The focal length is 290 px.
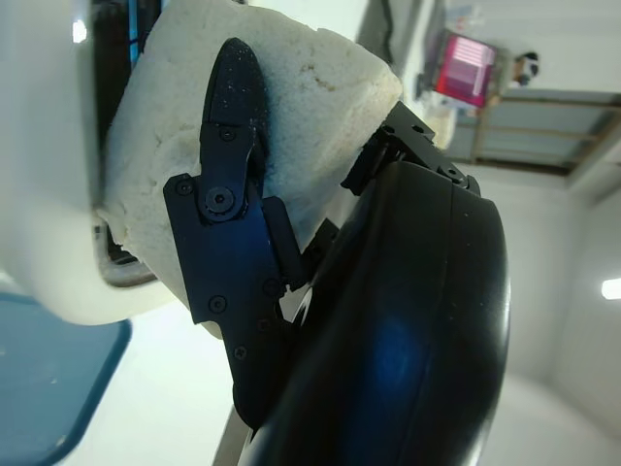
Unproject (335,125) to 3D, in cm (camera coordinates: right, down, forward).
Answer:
(1.1, -3.2, 9.2)

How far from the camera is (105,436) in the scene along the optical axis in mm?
332

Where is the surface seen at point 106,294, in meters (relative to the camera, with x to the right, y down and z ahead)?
(-0.090, 0.031, 0.135)

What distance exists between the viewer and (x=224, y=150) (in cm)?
7.9

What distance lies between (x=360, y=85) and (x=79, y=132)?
4.23 inches

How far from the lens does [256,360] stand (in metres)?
0.07

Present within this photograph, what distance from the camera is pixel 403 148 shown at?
0.317ft

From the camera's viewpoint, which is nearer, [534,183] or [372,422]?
[372,422]

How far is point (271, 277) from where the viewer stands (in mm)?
75

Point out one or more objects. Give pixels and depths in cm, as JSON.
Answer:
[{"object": "bread", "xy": [291, 108], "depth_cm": 9.5}]

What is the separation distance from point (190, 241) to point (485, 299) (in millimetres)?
70

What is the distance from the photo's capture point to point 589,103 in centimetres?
255.6

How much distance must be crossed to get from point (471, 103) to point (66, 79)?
157.3 cm

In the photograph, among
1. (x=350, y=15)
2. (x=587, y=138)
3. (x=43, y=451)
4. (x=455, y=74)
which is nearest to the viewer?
(x=43, y=451)

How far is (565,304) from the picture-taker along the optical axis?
3.29 metres

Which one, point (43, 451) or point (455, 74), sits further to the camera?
point (455, 74)

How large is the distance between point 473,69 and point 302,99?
158.6 cm

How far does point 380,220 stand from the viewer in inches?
2.61
